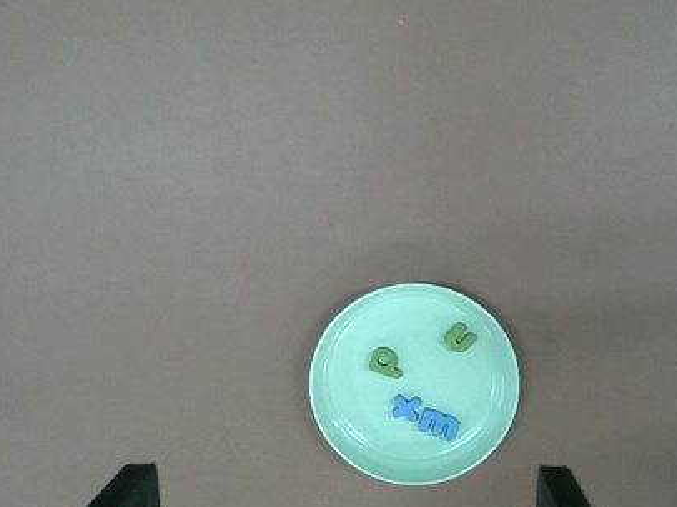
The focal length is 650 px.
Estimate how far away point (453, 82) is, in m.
0.601
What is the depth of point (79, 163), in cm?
61.7
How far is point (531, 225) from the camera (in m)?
0.617
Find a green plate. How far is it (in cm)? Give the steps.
Position in the image: (413, 376)
Edges: (310, 383), (518, 383)
Span in the image = 518 - 310 = 208 px
True span ~ 19.9 cm
Distance = focal length * true span / span in the image = 650 * 19.9 / 208 = 62.2 cm
